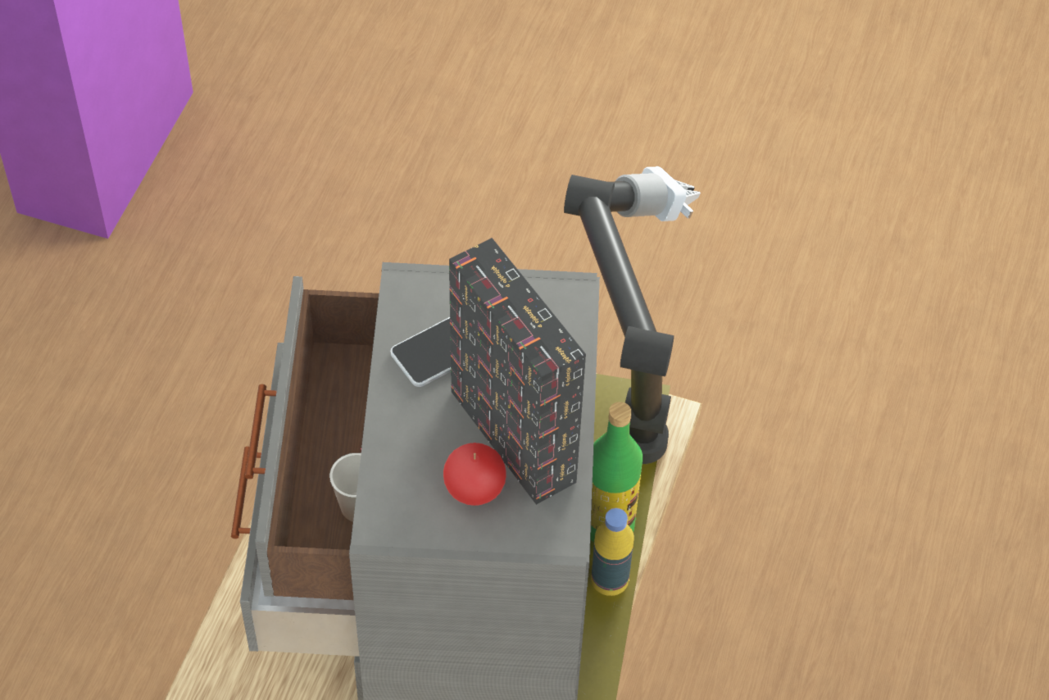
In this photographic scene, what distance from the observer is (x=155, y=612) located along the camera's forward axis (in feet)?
12.939

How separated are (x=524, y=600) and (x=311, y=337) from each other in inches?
20.05

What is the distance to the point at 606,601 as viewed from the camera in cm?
302.5

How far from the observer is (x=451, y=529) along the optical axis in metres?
2.542

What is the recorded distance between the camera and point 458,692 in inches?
110.53

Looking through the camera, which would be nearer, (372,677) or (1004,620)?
(372,677)

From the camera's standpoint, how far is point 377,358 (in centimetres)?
268.7

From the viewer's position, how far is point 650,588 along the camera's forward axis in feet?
13.100

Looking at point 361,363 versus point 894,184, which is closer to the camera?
point 361,363

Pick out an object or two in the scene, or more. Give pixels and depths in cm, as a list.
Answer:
- bottle [615,470]: 291.7 cm

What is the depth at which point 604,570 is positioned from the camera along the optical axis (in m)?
2.975

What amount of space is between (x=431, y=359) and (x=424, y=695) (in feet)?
1.555

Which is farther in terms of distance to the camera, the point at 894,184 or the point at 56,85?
the point at 894,184

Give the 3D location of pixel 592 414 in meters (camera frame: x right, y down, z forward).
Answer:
(0.086, 0.081, 2.644)

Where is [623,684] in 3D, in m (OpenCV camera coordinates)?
(0.182, 0.616, 3.876)

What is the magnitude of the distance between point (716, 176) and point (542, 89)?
45.4 cm

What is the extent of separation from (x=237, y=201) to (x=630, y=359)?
1884mm

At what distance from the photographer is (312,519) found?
2.722 metres
